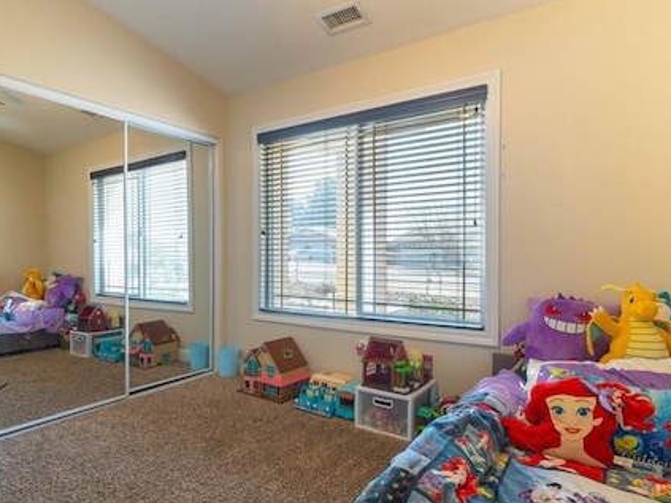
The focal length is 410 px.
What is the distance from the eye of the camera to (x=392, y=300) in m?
2.89

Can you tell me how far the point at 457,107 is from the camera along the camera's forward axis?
8.67 ft

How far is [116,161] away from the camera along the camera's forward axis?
292cm

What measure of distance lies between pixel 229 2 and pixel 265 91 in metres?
0.88

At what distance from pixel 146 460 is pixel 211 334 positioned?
5.34 ft

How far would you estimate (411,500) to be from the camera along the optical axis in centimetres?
108

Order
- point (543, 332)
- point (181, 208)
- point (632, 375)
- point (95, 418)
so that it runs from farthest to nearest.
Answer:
1. point (181, 208)
2. point (95, 418)
3. point (543, 332)
4. point (632, 375)

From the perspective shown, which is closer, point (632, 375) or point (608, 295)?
point (632, 375)

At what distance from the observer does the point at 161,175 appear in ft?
10.7

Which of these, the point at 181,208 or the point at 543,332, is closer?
the point at 543,332

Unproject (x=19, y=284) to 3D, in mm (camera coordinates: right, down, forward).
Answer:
(-2019, 213, 2470)

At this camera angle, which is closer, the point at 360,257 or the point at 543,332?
the point at 543,332

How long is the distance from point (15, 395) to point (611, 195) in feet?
11.9

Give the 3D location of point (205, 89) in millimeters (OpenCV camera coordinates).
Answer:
(-1135, -1388, 3483)

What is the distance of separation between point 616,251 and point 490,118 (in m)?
0.99

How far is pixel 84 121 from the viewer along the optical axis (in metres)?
2.70

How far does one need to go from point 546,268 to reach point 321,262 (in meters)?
1.53

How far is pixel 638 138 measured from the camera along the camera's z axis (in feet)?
7.12

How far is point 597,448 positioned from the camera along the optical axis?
1407 millimetres

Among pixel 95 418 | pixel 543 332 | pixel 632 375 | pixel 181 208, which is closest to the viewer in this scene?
pixel 632 375

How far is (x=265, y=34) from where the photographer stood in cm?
283

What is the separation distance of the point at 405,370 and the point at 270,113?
2.30 m

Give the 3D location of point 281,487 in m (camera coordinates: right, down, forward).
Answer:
(-0.25, 1.07, 1.81)
